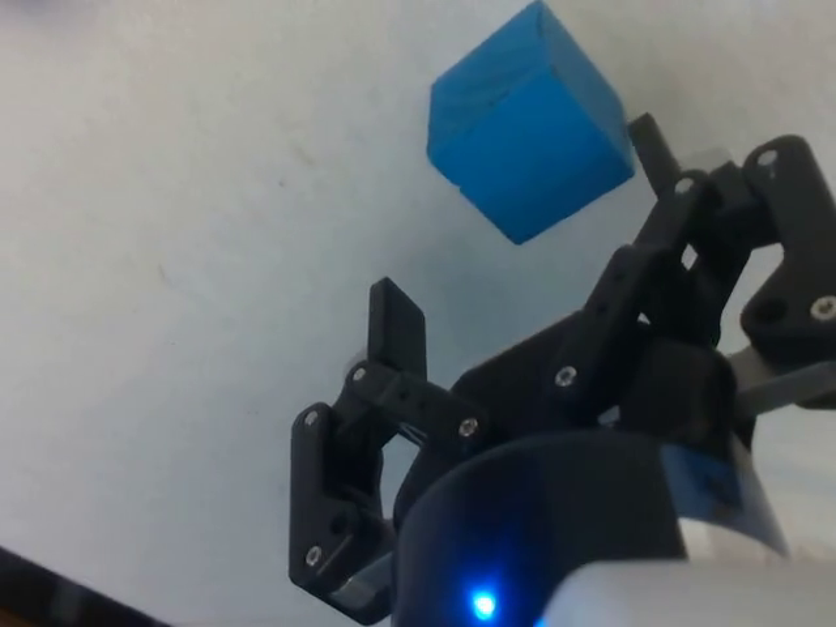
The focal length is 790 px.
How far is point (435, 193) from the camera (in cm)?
32.8
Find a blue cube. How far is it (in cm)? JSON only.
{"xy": [529, 120], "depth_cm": 24.8}
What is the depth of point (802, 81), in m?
0.287
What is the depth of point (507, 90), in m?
0.246
